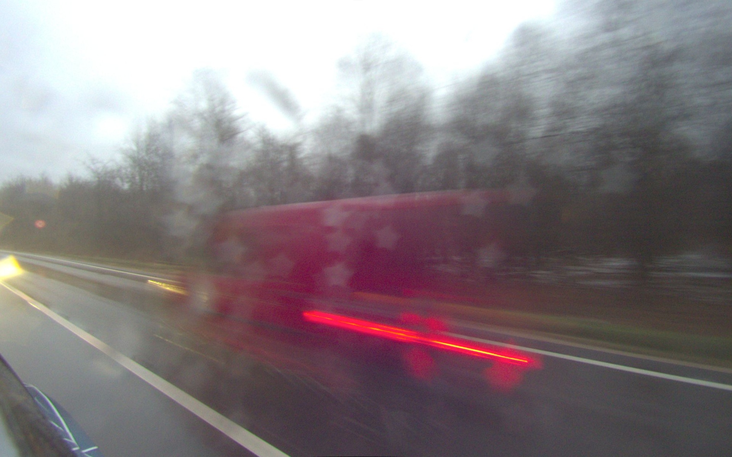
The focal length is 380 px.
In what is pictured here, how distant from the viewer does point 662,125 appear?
10888 millimetres

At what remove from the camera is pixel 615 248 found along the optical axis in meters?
1.86

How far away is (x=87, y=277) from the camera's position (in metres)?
13.8

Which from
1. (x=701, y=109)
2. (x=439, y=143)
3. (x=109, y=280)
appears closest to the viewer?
(x=439, y=143)

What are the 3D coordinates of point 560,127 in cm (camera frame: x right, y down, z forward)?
(107, -52, 204)

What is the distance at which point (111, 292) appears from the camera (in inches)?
394

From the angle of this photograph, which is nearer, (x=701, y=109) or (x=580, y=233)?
(x=580, y=233)

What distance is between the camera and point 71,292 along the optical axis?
10017mm

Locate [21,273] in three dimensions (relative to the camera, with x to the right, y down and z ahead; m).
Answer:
(-31.65, 4.21, 35.51)

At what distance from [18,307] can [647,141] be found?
16.5 metres

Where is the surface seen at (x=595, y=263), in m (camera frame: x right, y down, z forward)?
(1.16, 0.17, 1.88)

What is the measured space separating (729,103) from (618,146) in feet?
13.2

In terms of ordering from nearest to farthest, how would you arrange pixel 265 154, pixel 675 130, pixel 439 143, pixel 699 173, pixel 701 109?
1. pixel 439 143
2. pixel 701 109
3. pixel 699 173
4. pixel 675 130
5. pixel 265 154

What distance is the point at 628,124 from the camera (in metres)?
8.85

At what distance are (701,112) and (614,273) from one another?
9.33 meters

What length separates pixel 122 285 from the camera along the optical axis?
1132 cm

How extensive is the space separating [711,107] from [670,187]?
3086mm

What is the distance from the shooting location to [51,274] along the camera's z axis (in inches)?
1453

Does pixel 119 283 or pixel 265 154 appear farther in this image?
pixel 265 154

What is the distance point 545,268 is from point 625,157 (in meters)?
11.9

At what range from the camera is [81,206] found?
51.6 m

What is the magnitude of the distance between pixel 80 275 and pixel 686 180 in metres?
20.4

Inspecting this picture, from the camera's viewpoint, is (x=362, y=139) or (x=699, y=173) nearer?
(x=362, y=139)
